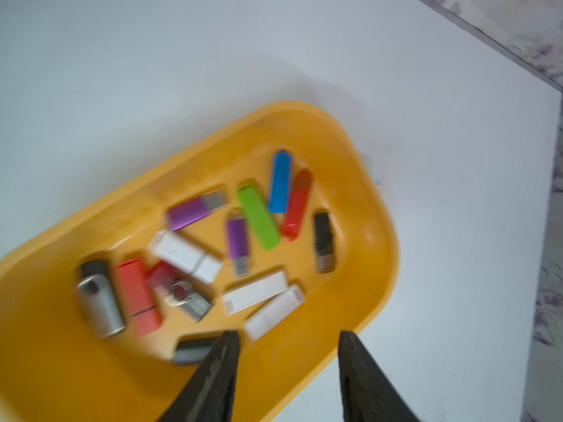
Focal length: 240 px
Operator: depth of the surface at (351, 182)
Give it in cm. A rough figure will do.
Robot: The depth is 19 cm.
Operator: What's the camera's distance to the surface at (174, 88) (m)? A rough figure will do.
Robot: About 0.20 m from the camera.
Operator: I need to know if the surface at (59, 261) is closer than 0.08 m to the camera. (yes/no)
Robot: No
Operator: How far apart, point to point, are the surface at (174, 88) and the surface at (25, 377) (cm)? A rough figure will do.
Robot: Somewhere around 20 cm.
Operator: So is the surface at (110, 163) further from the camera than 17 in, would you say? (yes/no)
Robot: No
